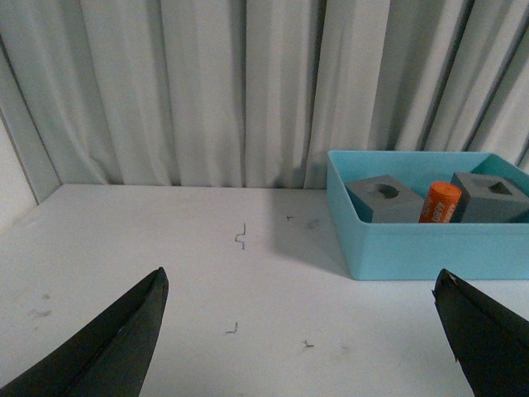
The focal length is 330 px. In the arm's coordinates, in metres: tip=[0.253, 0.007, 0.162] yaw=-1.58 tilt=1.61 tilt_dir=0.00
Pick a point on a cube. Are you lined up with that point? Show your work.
Cube: pixel (381, 198)
Going straight down, the gripper lands: below the picture
Offset right in the picture ≈ 0.172 m
Offset up in the picture ≈ 0.361 m
Picture right, in the arm's axes = (cos(yaw), sin(yaw)) = (cos(-1.58), sin(-1.58)) = (-0.009, -1.000)
Picture up, in the arm's axes = (-sin(yaw), cos(yaw)) = (1.000, -0.009)
Move = offset right × picture right + offset up × picture up = 0.172 × (-0.009, -1.000) + 0.361 × (1.000, -0.009) = (0.359, -0.175) m
New position = tip + move = (0.253, 0.007) + (0.359, -0.175) = (0.612, -0.168) m
Distance to move = √(0.359² + (-0.175)²) = 0.399 m
Lined up (within 0.02 m)? 0.399 ≥ 0.02, so no
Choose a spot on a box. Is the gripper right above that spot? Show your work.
Box: pixel (381, 251)
Going straight down, the gripper lands: below the picture
Offset right in the picture ≈ 0.151 m
Offset up in the picture ≈ 0.274 m
Picture right, in the arm's axes = (cos(yaw), sin(yaw)) = (cos(-1.58), sin(-1.58)) = (-0.009, -1.000)
Picture up, in the arm's axes = (-sin(yaw), cos(yaw)) = (1.000, -0.009)
Move = offset right × picture right + offset up × picture up = 0.151 × (-0.009, -1.000) + 0.274 × (1.000, -0.009) = (0.273, -0.153) m
New position = tip + move = (0.253, 0.007) + (0.273, -0.153) = (0.526, -0.146) m
Distance to move = √(0.273² + (-0.153)²) = 0.313 m
Lined up (within 0.02 m)? 0.313 ≥ 0.02, so no
